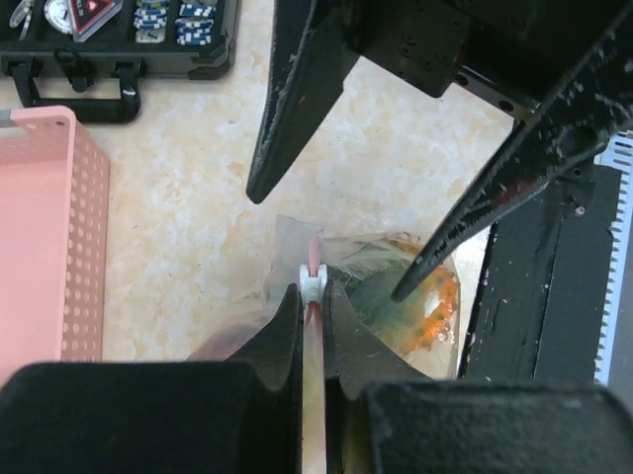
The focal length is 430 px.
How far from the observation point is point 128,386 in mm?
32

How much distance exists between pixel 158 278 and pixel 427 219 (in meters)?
0.29

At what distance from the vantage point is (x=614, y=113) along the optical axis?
0.323 feet

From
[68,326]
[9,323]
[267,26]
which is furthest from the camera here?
[267,26]

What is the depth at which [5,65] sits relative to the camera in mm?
464

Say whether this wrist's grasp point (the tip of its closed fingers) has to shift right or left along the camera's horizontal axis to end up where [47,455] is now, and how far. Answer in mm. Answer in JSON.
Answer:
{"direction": "left", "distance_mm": 19}

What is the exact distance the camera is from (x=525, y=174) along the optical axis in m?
0.12

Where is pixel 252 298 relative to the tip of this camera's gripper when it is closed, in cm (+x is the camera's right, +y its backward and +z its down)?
(-6.5, -28.6, 4.3)

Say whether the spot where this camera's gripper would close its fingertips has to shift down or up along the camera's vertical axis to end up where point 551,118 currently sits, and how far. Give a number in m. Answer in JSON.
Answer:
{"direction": "up", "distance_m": 0.050}

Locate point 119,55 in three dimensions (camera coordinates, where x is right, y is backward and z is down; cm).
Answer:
(-21.0, -45.2, -19.3)

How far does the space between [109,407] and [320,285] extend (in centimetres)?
11.0

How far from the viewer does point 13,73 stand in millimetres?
470

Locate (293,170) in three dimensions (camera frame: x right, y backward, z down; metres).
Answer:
(-0.025, -0.466, -0.073)

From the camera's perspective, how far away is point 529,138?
0.371 feet

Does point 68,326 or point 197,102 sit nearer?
point 68,326

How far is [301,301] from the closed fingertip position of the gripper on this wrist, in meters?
0.02

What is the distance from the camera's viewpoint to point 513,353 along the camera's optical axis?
40.5 centimetres

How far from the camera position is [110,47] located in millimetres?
455

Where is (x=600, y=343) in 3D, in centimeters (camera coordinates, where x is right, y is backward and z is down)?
(27.1, -40.2, 10.1)

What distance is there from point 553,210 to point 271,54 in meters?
0.39

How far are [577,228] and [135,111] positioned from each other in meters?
0.49

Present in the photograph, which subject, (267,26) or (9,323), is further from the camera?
(267,26)

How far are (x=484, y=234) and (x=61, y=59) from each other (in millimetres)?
486

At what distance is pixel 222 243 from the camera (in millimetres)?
449

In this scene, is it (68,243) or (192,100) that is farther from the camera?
(192,100)

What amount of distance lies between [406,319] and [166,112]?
0.36 meters

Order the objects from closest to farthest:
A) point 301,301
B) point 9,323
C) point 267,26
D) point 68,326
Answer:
point 301,301 → point 68,326 → point 9,323 → point 267,26
